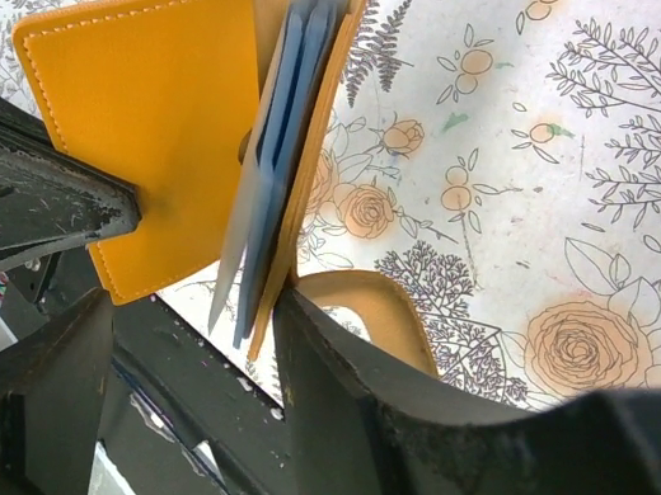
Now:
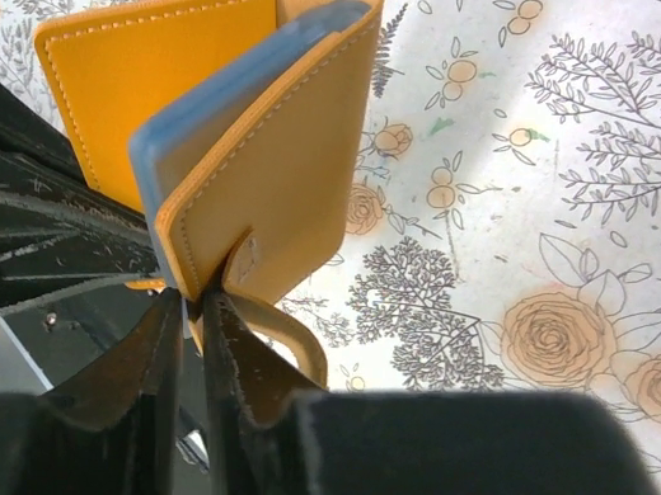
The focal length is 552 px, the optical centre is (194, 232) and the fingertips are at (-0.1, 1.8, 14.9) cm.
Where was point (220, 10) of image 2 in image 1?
[199, 4]
